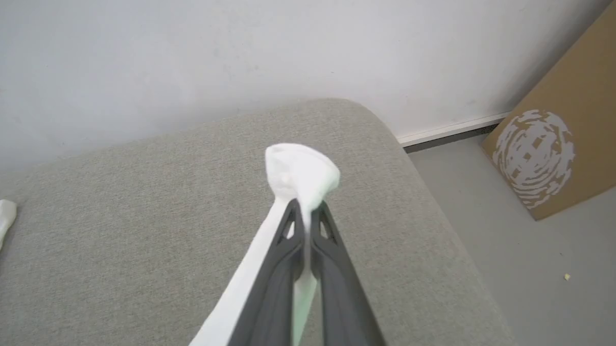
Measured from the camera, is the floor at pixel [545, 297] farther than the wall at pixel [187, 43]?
yes
